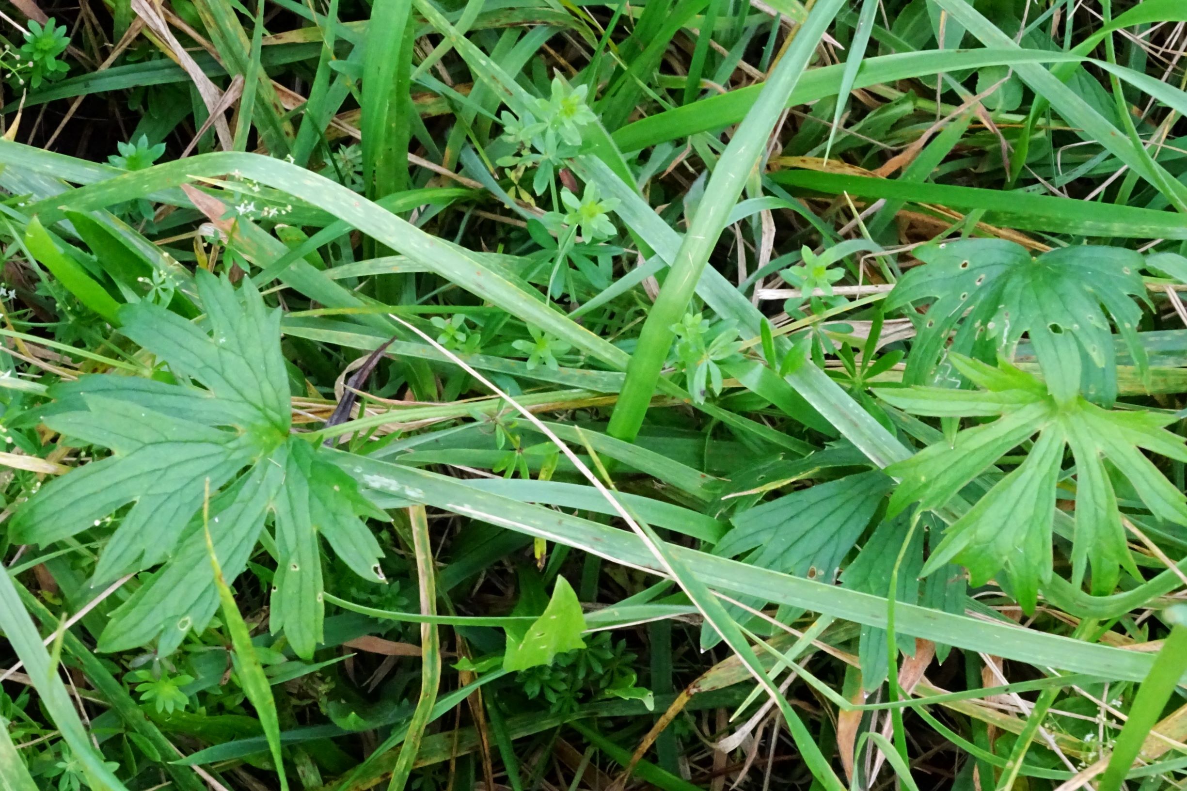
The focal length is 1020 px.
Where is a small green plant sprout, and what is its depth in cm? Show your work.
Pixel: (585, 676)
Edges: (521, 687), (633, 669)
Span in pixels = √((633 − 521)² + (687 − 669)²) = 113 px
True span ≈ 3.1 cm
Depth = focal length × true span ÷ span in pixels = 1020 × 3.1 ÷ 113 = 28.0 cm
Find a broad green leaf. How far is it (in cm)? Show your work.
Pixel: (754, 581)
Edges: (350, 468), (1140, 676)
Span in pixels = √((1140 − 350)² + (676 − 468)²) = 817 px
True span ≈ 18.6 cm
Depth = focal length × true span ÷ span in pixels = 1020 × 18.6 ÷ 817 = 23.2 cm
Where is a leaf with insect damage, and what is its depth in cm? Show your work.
Pixel: (1027, 308)
Edges: (887, 298), (1138, 317)
Span in pixels = √((1138 − 887)² + (317 − 298)²) = 252 px
True span ≈ 5.9 cm
Depth = focal length × true span ÷ span in pixels = 1020 × 5.9 ÷ 252 = 23.9 cm
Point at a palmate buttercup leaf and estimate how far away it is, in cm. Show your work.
Pixel: (191, 463)
Edges: (145, 303), (298, 652)
Span in pixels = √((298 − 145)² + (652 − 303)²) = 381 px
True span ≈ 7.9 cm
Depth = focal length × true span ÷ span in pixels = 1020 × 7.9 ÷ 381 = 21.1 cm
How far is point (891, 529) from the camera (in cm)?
25.0
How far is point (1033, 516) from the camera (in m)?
0.22
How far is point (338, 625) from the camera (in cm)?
27.7
